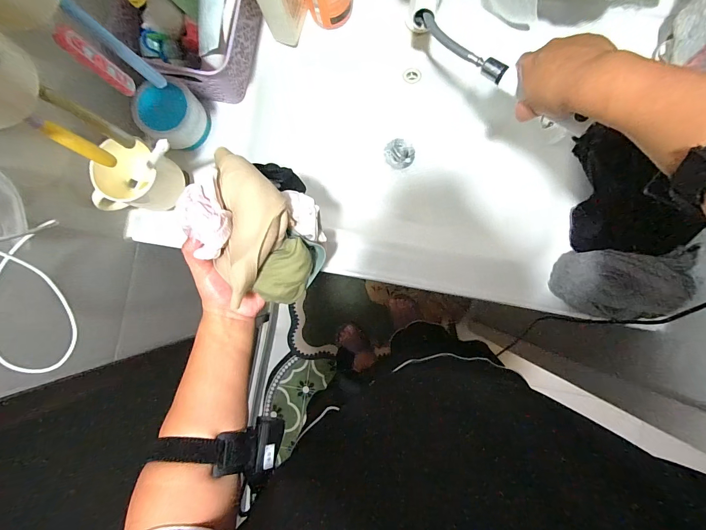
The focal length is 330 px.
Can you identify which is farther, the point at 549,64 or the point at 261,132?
the point at 261,132

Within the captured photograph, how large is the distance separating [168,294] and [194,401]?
0.403 m

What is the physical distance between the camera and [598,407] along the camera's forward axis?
0.515 metres

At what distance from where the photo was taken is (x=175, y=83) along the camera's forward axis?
454 millimetres

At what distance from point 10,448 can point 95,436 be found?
10.8 centimetres

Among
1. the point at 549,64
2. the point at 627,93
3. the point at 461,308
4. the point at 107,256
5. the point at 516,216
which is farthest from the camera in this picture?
the point at 461,308

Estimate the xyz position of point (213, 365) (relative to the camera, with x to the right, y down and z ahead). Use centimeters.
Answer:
(-14.2, 10.2, 33.3)

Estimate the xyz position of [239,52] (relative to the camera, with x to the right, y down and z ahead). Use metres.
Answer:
(-0.167, -0.311, 0.478)

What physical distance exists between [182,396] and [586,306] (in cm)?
50.8

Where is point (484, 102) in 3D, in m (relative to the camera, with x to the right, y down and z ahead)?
(0.230, -0.284, 0.571)

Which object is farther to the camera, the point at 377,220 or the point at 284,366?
the point at 284,366

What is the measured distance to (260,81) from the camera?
21.76 inches

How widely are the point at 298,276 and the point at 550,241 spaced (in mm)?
402

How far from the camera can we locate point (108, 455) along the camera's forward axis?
1.676 feet

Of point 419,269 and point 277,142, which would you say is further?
point 277,142

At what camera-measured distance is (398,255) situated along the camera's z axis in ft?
1.678

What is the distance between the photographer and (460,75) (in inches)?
21.77

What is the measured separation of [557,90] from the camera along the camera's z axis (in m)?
0.305

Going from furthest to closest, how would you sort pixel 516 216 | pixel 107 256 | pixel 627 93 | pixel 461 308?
1. pixel 461 308
2. pixel 516 216
3. pixel 107 256
4. pixel 627 93

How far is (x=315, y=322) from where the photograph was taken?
4.387 feet

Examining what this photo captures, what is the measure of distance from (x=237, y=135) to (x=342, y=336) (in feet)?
3.044

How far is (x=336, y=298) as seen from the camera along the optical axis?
1317mm
